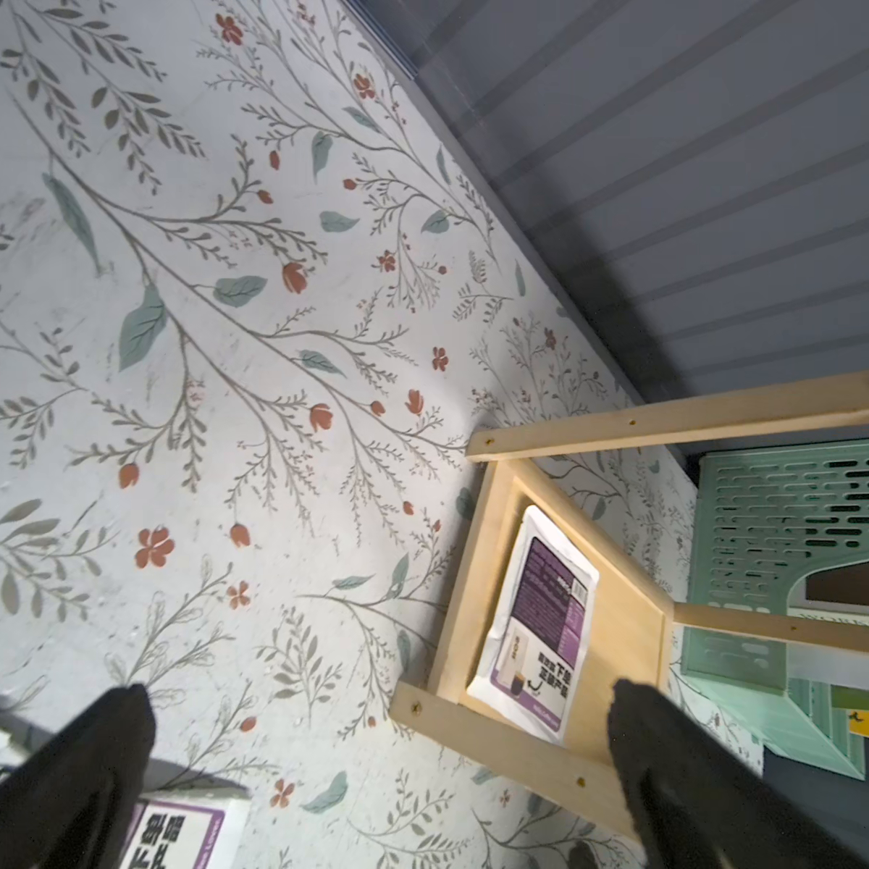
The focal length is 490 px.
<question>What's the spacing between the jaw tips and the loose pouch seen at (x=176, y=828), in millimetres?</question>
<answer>Estimated at 159 millimetres.</answer>
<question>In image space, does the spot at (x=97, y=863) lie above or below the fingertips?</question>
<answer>The spot at (x=97, y=863) appears below the fingertips in the image.</answer>
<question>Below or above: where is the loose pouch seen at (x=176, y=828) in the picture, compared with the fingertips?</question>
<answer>The loose pouch seen at (x=176, y=828) appears below the fingertips in the picture.</answer>
